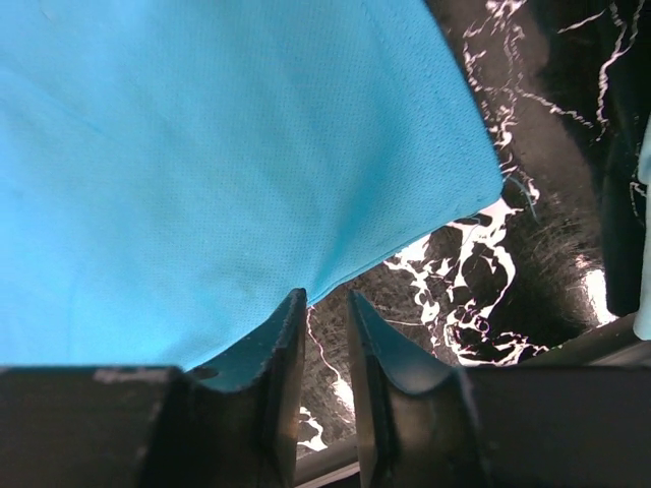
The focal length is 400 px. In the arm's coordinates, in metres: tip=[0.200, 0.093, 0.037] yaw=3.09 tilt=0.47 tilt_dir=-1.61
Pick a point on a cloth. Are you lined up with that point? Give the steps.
Cloth: pixel (209, 158)
Going straight down, the gripper lands at: (325, 274)
Offset right in the picture ≈ -0.047 m
Offset up in the picture ≈ 0.049 m
Picture right, in the arm's axes = (cos(yaw), sin(yaw)) = (cos(3.09), sin(3.09)) = (-0.999, 0.052)
Picture up, in the arm's axes = (-sin(yaw), cos(yaw)) = (-0.052, -0.999)
Move = offset right × picture right + offset up × picture up = -0.047 × (-0.999, 0.052) + 0.049 × (-0.052, -0.999) = (0.044, -0.051) m
Goal = tip + move = (0.200, 0.093) + (0.044, -0.051) = (0.244, 0.042) m
Length of the move = √(0.044² + (-0.051)²) = 0.067 m
Lined up (within 0.02 m)? 0.067 ≥ 0.02, so no
